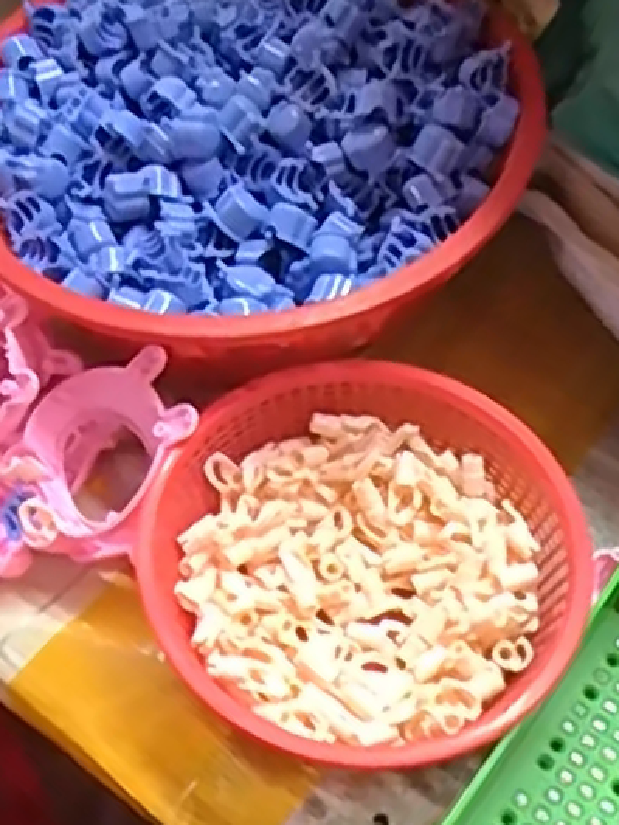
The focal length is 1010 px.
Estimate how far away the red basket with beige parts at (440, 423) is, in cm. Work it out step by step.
Opposite edges: (132, 563), (593, 563)
True size ≈ 15.2 cm
Apparent size = 593 − 132 = 461 px
Depth = focal length × true size / apparent size = 1010 × 15.2 / 461 = 33.3 cm
